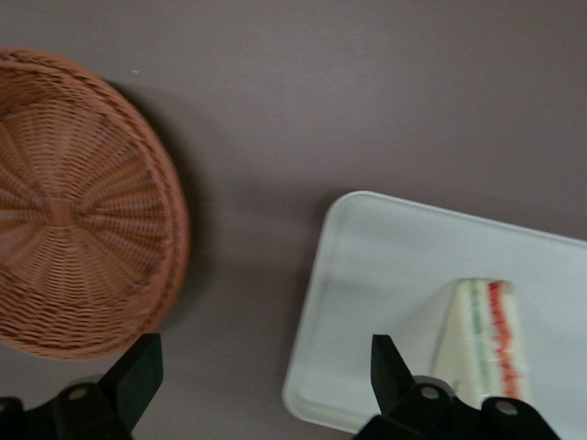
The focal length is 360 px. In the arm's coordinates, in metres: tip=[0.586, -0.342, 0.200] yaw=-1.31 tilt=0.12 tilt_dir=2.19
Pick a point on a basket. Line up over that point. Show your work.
Basket: at (94, 226)
Going straight down, the gripper lands at: (304, 236)
Offset right in the picture ≈ -0.216 m
Offset up in the picture ≈ 0.010 m
Picture right, in the arm's axes = (cos(yaw), sin(yaw)) = (cos(-1.31), sin(-1.31)) = (0.258, -0.966)
Picture up, in the arm's axes = (-sin(yaw), cos(yaw)) = (0.966, 0.258)
Move = offset right × picture right + offset up × picture up = -0.216 × (0.258, -0.966) + 0.010 × (0.966, 0.258) = (-0.046, 0.211) m
Goal = tip + move = (0.586, -0.342) + (-0.046, 0.211) = (0.540, -0.131) m
Length of the move = √((-0.046)² + 0.211²) = 0.216 m
Lined up before moving (within 0.02 m)? 0.216 ≥ 0.02, so no
